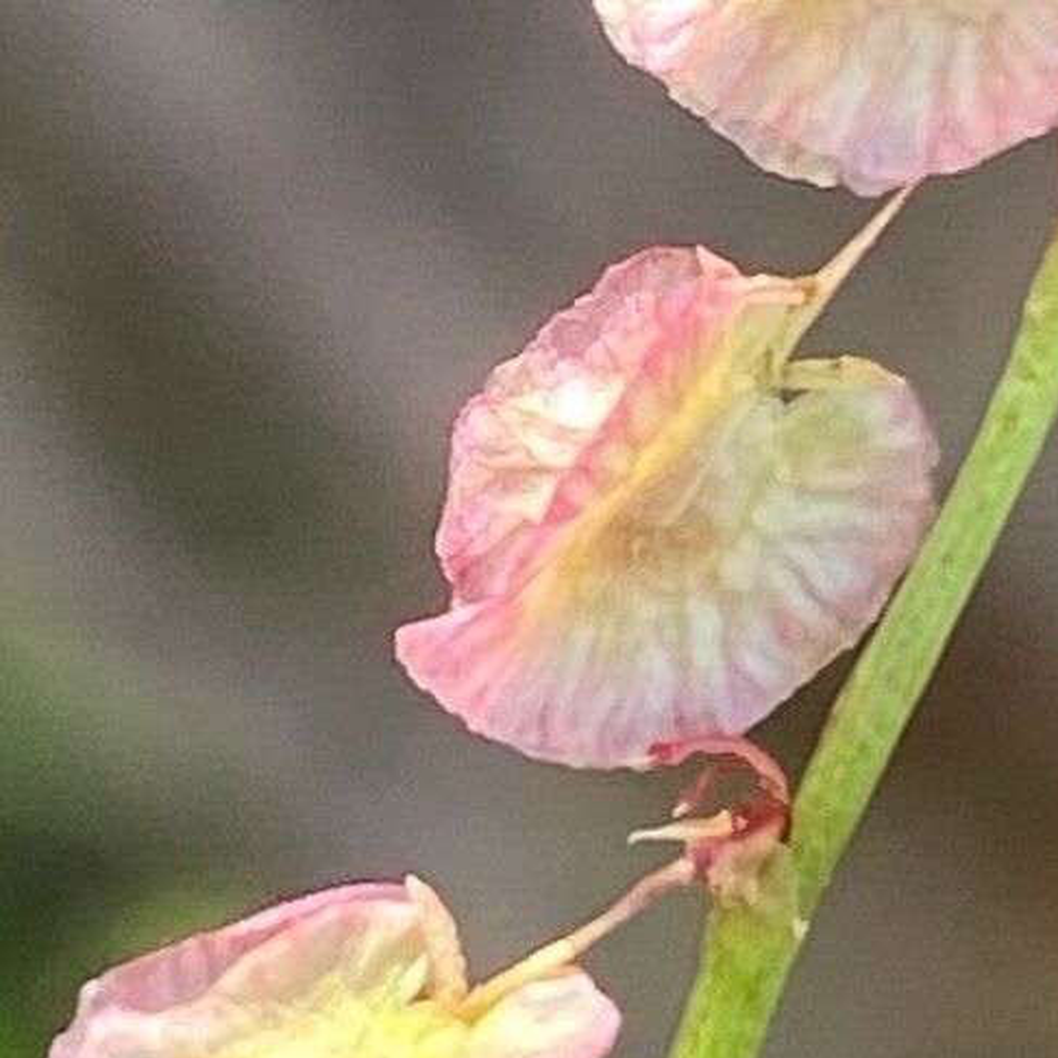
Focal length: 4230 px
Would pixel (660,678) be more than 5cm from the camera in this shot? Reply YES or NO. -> YES
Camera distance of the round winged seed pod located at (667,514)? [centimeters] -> 9.1cm or so.
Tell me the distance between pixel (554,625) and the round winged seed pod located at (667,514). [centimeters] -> Looks like 0.3cm.
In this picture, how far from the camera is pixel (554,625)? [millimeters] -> Around 91mm.
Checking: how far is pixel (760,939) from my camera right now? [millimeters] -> Looks like 94mm.
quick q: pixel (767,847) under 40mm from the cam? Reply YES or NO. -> NO
